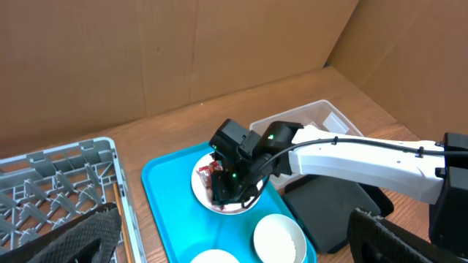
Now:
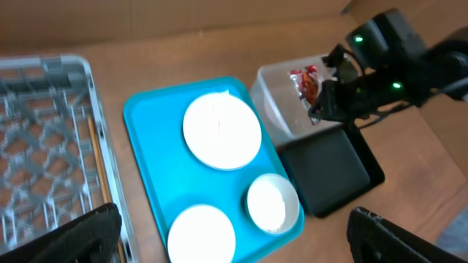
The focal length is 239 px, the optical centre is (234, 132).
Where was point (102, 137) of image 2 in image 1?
[124, 197]
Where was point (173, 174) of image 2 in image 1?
[186, 225]
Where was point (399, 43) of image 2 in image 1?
moved
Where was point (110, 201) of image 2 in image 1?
[132, 252]
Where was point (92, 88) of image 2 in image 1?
[116, 159]
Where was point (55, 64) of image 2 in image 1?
[89, 145]
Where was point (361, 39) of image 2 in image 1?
moved
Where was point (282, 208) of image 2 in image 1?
[291, 247]
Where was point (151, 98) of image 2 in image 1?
[164, 161]
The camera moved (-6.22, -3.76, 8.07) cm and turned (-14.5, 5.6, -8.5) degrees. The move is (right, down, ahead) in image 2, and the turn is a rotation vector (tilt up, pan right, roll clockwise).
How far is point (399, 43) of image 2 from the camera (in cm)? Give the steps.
Match in image 1: it moved, so can't triangulate
Depth: about 29.9 cm
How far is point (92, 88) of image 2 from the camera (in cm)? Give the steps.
Match in image 1: (116, 159)
Lens distortion: small
With the camera's turn undone = (116, 159) rotated by (14.5, -5.6, 8.5) degrees = (85, 77)
Disparity in y = 77 - 88 = -11 px
Pixels from centre = 77 - 132 = -55 px
Depth = (focal length * move down - pixels from centre * move ahead) / disparity = (239 * (-3.76) - (-55) * 8.07) / (-11) = (-898.64 - (-443.85)) / (-11) = -454.79 / (-11) = 41.3 cm
